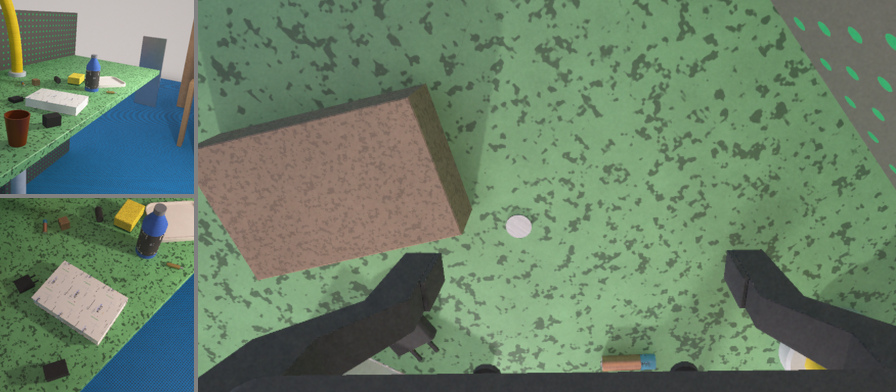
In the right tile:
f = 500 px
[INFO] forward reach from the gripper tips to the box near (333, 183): 182 mm.
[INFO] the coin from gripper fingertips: 254 mm.
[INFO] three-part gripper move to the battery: 41 mm to the right, 229 mm down and 230 mm forward.
